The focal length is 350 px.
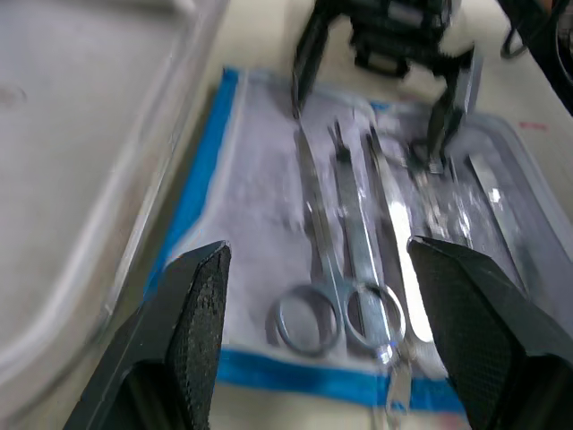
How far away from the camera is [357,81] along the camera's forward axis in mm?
242

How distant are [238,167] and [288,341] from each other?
89mm

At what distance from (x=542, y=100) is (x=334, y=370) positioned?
26.8cm

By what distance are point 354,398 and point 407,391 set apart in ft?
0.07

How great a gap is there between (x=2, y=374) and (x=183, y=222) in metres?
0.08

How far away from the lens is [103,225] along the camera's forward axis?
0.15 metres

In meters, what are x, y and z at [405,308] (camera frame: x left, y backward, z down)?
(-0.047, -0.141, 0.037)

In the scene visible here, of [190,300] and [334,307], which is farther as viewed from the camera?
[334,307]

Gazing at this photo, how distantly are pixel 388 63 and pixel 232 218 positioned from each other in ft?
0.52

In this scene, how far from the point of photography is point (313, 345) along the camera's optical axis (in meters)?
0.13

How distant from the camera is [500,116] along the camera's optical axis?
241 mm

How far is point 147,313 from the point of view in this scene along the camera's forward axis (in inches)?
2.44

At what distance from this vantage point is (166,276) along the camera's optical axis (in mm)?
72

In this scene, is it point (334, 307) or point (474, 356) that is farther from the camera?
point (334, 307)

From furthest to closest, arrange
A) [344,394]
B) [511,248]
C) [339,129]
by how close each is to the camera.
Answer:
[339,129] > [511,248] > [344,394]

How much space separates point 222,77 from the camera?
0.703 feet

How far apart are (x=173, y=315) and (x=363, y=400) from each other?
0.292 ft

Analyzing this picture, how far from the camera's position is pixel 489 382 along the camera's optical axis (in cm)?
6.1

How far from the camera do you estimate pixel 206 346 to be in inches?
2.79

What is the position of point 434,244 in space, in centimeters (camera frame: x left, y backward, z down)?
(-3.6, -8.6, 0.7)

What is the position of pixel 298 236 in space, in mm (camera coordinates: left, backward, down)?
(-5, -155, 9)

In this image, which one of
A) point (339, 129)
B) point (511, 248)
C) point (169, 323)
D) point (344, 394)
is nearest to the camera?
point (169, 323)

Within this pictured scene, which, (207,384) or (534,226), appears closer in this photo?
(207,384)
